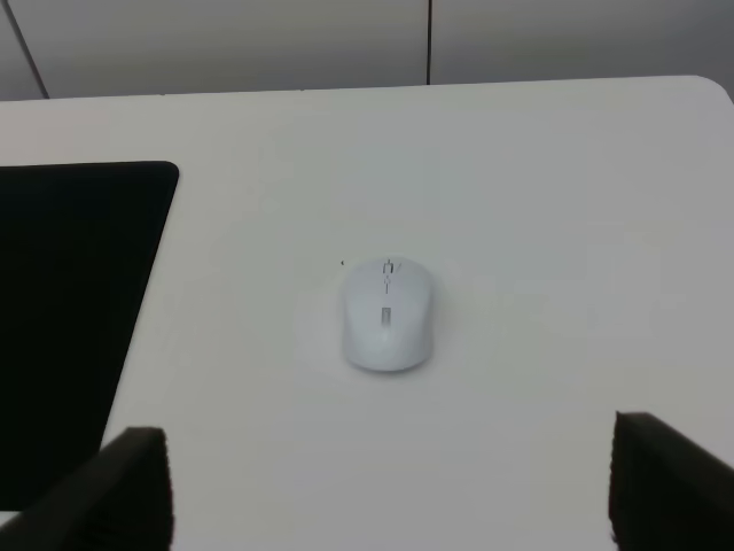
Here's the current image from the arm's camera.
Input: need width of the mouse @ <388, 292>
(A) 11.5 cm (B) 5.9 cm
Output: B
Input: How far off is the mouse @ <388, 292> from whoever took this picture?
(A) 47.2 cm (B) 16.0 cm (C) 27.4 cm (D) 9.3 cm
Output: A
